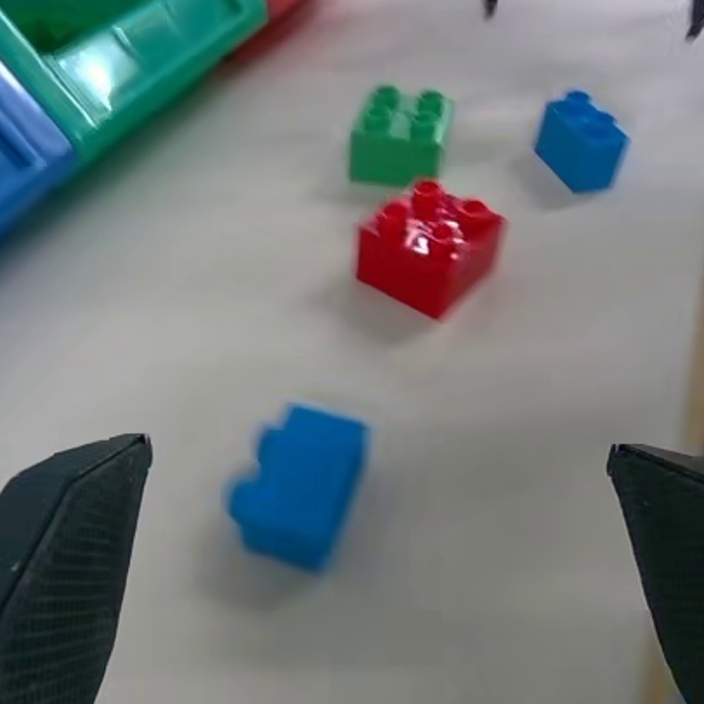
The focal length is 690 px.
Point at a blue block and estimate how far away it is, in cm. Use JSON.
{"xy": [290, 510], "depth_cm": 14.7}
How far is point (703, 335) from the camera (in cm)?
19.7
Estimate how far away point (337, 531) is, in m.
0.15
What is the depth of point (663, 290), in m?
0.21
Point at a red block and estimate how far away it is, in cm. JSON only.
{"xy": [429, 243], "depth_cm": 19.7}
